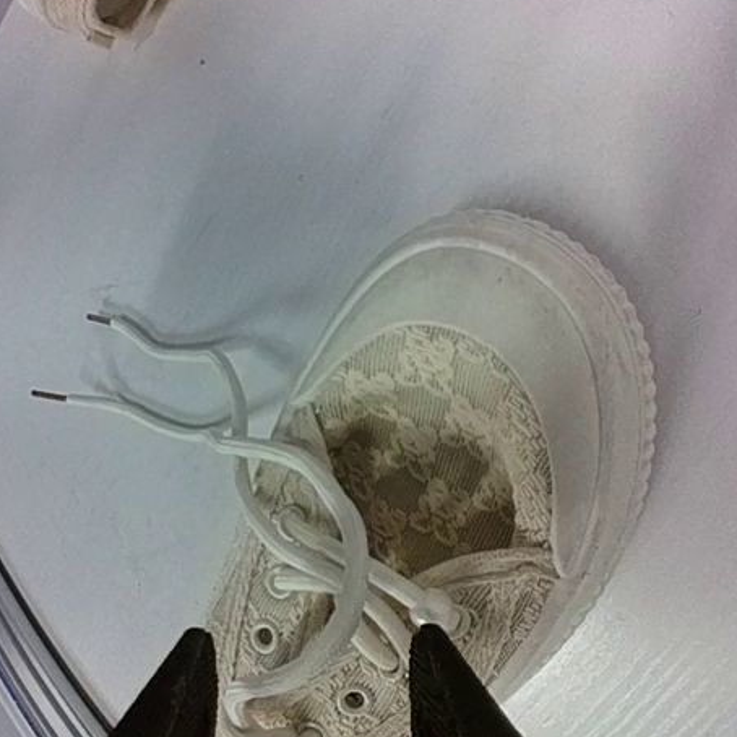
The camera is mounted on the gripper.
Can you tell me how I should move the hand, sideways, vertically and forward or back, to get to the shoe @ column 450, row 478?

3.1 cm to the right, 0.5 cm up and 4.4 cm forward

